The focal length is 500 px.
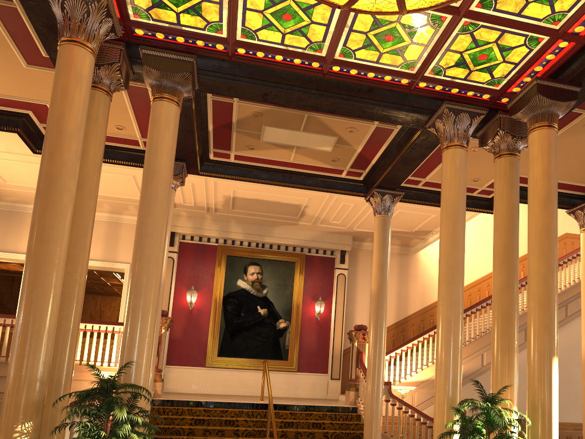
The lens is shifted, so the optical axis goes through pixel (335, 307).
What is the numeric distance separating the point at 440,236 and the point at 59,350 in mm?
4927

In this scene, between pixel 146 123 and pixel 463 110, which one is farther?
pixel 146 123

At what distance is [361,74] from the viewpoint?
678 cm

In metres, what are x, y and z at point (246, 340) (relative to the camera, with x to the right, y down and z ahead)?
(-2.37, 0.91, 13.93)

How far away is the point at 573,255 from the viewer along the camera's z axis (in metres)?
12.5

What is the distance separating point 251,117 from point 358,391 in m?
5.87

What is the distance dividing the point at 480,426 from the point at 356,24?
501 cm

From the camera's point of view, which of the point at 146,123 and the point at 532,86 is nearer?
the point at 532,86

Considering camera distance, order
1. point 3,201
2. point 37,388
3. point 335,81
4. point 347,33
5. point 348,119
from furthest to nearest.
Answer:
point 3,201
point 348,119
point 335,81
point 347,33
point 37,388

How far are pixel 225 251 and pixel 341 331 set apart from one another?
4050 mm

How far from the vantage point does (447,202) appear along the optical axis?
685 centimetres

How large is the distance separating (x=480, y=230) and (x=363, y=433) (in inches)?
369

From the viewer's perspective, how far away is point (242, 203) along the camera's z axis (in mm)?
12410

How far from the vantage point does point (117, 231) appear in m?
13.8

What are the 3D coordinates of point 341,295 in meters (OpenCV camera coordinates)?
(0.30, -0.38, 14.63)

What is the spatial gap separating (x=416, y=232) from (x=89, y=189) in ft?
32.3

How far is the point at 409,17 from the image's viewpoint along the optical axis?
569 centimetres

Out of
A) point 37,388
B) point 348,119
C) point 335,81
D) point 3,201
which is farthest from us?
point 3,201

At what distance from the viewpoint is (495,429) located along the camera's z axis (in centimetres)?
575

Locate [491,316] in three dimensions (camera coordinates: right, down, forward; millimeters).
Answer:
(4749, 248, 14785)

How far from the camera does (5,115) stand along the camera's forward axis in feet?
27.2

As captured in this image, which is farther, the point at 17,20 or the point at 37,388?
the point at 17,20

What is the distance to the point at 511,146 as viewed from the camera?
23.3 ft
